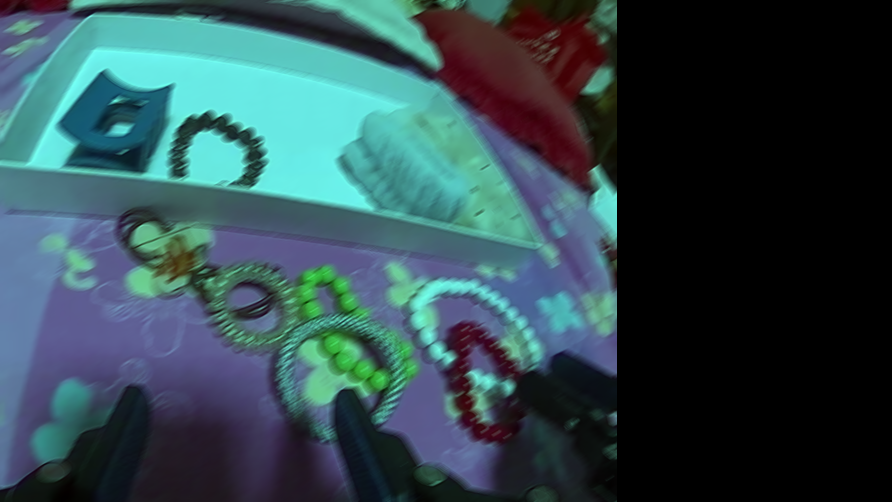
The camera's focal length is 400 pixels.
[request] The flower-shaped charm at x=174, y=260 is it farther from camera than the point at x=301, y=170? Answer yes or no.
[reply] No.
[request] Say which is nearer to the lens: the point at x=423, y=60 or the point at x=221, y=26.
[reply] The point at x=221, y=26.
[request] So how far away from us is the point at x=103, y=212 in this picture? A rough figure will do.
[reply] 171 mm.
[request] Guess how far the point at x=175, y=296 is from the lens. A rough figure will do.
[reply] 164 mm.
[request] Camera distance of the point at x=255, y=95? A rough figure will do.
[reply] 288 mm.
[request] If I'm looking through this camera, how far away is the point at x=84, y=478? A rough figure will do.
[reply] 62 mm.
